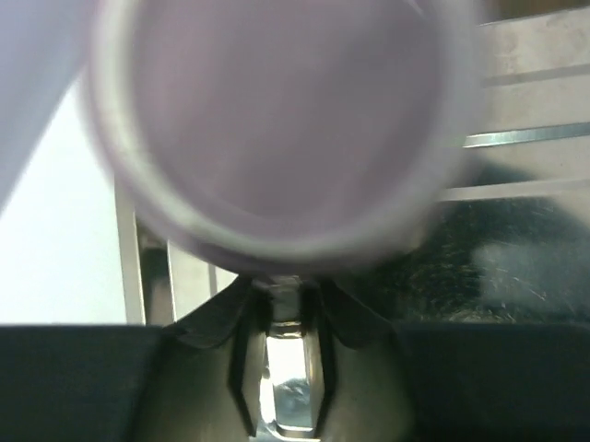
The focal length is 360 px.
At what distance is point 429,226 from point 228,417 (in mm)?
118

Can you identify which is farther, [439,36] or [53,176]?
[53,176]

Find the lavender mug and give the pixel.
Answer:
[277,129]

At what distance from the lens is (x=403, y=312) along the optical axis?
0.156 metres

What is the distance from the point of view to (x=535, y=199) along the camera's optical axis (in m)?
0.143

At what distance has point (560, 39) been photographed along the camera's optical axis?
14.0cm

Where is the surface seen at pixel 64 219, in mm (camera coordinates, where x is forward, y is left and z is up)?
(195, 124, 0)

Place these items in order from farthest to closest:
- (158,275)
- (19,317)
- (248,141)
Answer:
(19,317), (158,275), (248,141)

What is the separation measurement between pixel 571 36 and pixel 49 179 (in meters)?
0.253

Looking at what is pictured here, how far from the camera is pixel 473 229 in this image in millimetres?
149

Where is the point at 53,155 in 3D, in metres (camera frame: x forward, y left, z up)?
(0.196, 0.131, 0.035)

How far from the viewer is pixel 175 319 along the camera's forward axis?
0.182 meters

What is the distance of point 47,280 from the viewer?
0.199m

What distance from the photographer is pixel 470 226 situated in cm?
14.9

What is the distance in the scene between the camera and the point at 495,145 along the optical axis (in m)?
0.146

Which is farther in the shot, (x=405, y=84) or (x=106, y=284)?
(x=106, y=284)

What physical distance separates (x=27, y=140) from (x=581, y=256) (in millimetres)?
278

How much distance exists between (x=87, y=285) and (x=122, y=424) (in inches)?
7.55
